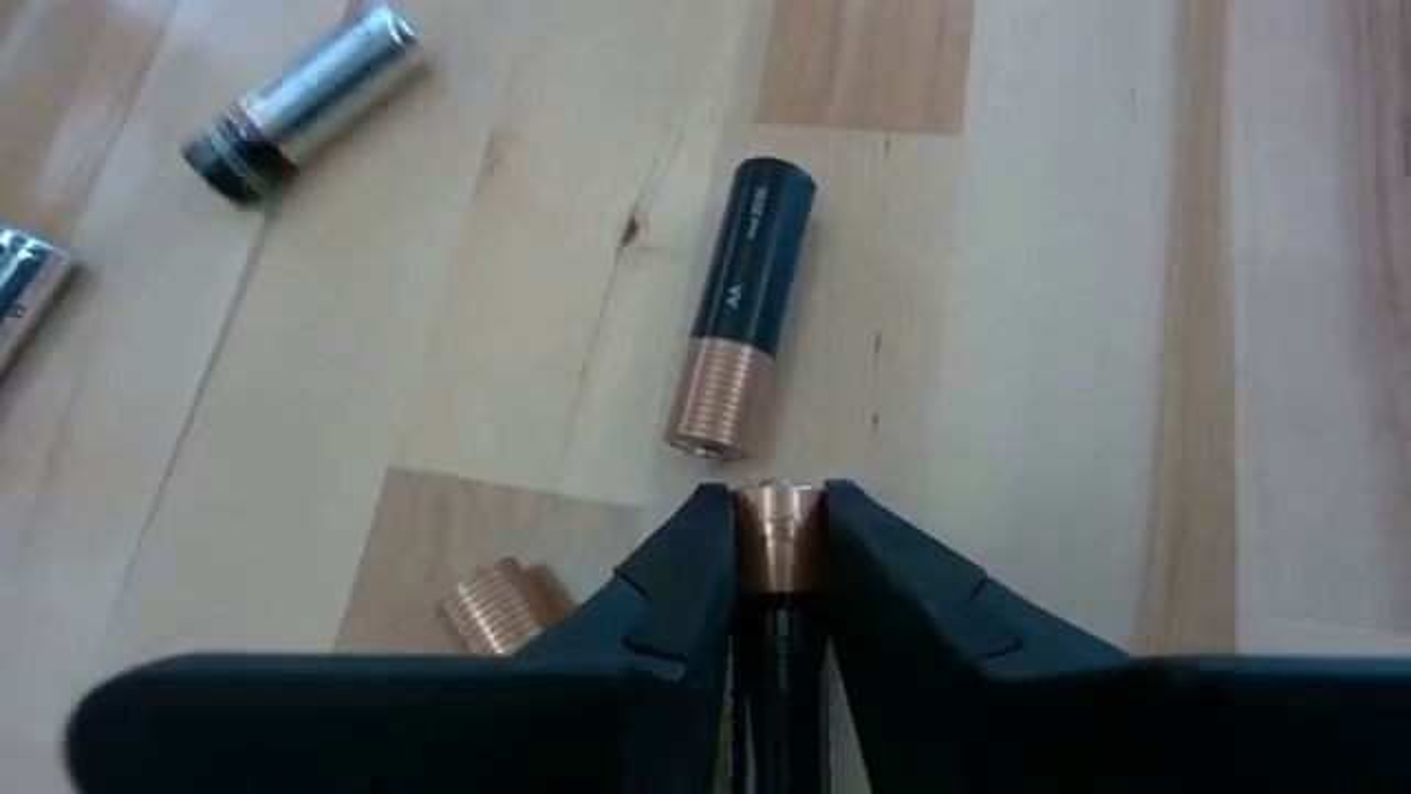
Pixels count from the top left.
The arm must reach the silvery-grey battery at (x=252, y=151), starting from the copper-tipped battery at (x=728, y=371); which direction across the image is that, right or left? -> Left
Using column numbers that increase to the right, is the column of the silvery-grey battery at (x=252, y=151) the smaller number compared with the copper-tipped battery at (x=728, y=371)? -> Yes
